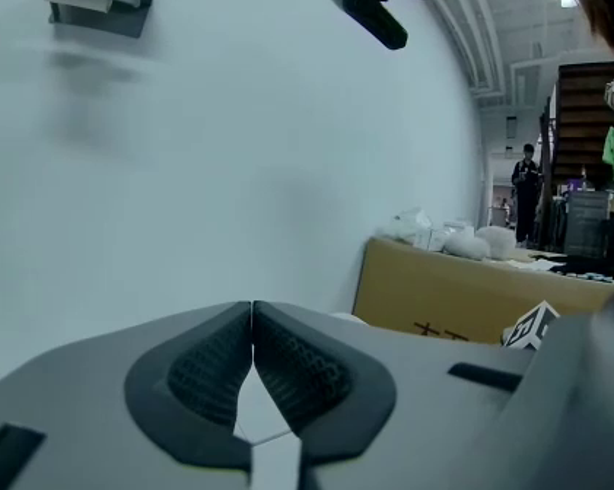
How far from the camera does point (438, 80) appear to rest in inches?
43.67

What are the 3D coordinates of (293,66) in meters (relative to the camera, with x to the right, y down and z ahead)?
(-0.011, -0.417, 0.416)

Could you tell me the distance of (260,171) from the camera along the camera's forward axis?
43.1cm

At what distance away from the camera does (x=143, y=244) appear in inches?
12.32

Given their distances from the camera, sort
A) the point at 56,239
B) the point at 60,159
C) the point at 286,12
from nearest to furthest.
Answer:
1. the point at 60,159
2. the point at 56,239
3. the point at 286,12

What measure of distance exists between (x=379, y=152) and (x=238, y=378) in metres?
0.780

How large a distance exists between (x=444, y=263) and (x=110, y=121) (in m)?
0.801

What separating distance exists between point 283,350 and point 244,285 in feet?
1.346

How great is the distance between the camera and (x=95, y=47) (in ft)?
0.498

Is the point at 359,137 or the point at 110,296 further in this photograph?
the point at 359,137

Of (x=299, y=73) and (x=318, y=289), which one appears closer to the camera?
(x=299, y=73)

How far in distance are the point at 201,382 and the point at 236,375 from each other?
0.030m

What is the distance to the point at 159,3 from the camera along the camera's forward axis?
185 mm

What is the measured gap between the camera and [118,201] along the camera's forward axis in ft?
0.874

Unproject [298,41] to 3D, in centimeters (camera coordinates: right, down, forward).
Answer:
(0.6, -49.4, 40.4)

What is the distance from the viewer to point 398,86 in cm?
75.6

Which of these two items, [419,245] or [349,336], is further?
[419,245]

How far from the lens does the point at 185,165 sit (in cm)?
32.6

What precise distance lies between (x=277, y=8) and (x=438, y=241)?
778 mm

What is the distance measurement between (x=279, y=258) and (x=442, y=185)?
124.3 centimetres

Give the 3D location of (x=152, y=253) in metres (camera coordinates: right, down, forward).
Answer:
(-0.265, 0.025, 0.328)

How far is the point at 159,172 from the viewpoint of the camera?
0.298 meters

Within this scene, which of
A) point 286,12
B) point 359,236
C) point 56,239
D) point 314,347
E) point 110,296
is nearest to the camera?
point 314,347
